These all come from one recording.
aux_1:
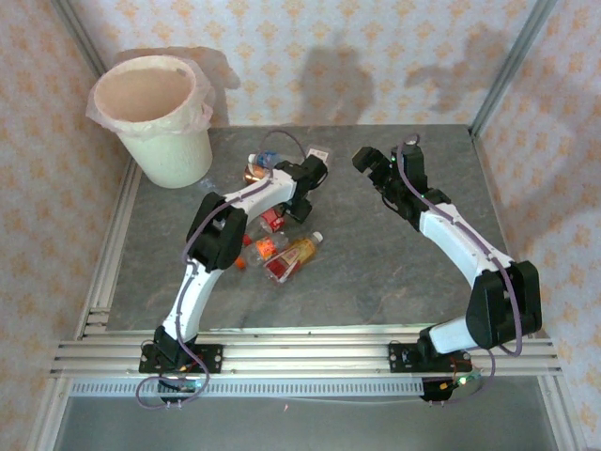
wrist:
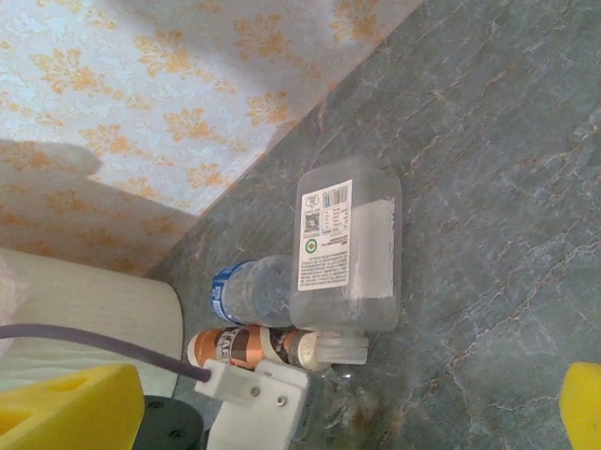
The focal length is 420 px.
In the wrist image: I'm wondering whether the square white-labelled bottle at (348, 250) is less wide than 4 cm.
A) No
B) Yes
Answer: A) No
